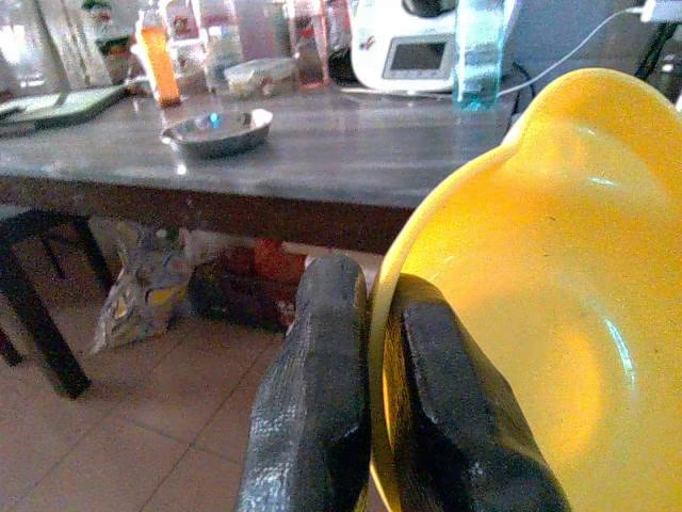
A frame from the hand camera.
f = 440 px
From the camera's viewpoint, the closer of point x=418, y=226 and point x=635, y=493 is point x=418, y=226.
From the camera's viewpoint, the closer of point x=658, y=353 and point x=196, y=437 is point x=658, y=353.
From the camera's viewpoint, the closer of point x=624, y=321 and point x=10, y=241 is point x=624, y=321.
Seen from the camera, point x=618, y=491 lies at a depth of 13.2 cm.
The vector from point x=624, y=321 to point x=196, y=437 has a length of 107.1 cm.
